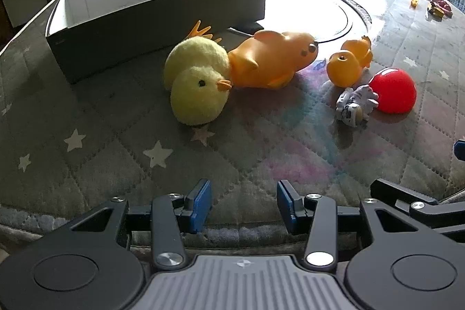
A hand reaching in from which edge of the photo is less likely to knock the smaller orange duck at 349,63, right or left? left
After the wrist spins the camera 180 degrees about its viewing axis, where does the smaller orange duck at 349,63 appear, right or left? left
Which border of the frame, right or left, lies furthest from the open cardboard box at 160,1? right
Which should a helper touch first if told to work through the objects from right to left in this photo, the large orange rubber duck at 271,60 or the plush yellow chick? the large orange rubber duck
If the camera had to face the quilted table cover at 105,122 squarely, which way would it rotate, left or right? left
To slide the red heart-shaped toy away from the centre of the photo, which side of it should you push on, right or left? left
